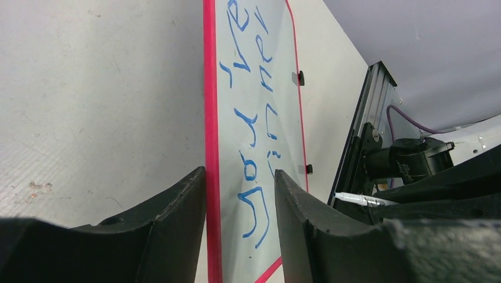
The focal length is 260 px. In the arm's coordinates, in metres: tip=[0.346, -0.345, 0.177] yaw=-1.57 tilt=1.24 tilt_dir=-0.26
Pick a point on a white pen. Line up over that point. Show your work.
White pen: pixel (364, 200)
Spot straight below the gripper: (234, 174)
Error right in the picture ≈ 0.167 m
Error up in the picture ≈ -0.009 m
Picture right, in the arm's axes = (cos(yaw), sin(yaw)) = (cos(-1.57), sin(-1.57)) = (0.001, -1.000)
Picture up, in the arm's axes = (-sin(yaw), cos(yaw)) = (1.000, 0.001)
Move = error right × picture right + error up × picture up = 0.167 × (0.001, -1.000) + (-0.009) × (1.000, 0.001) = (-0.009, -0.167) m
New position = tip + move = (0.346, -0.345) + (-0.009, -0.167) = (0.337, -0.512) m
Distance to move = √((-0.009)² + (-0.167)²) = 0.167 m
Already lined up (within 0.02 m)? 0.167 ≥ 0.02, so no
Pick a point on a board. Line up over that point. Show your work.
Board: pixel (254, 137)
Spot straight below the gripper: (234, 174)
Error right in the picture ≈ 0.030 m
Error up in the picture ≈ 0.034 m
Picture right, in the arm's axes = (cos(yaw), sin(yaw)) = (cos(-1.57), sin(-1.57)) = (0.001, -1.000)
Picture up, in the arm's axes = (-sin(yaw), cos(yaw)) = (1.000, 0.001)
Move = error right × picture right + error up × picture up = 0.030 × (0.001, -1.000) + 0.034 × (1.000, 0.001) = (0.034, -0.030) m
New position = tip + move = (0.346, -0.345) + (0.034, -0.030) = (0.380, -0.375) m
Distance to move = √(0.034² + (-0.030)²) = 0.045 m
Already lined up (within 0.02 m)? 0.045 ≥ 0.02, so no
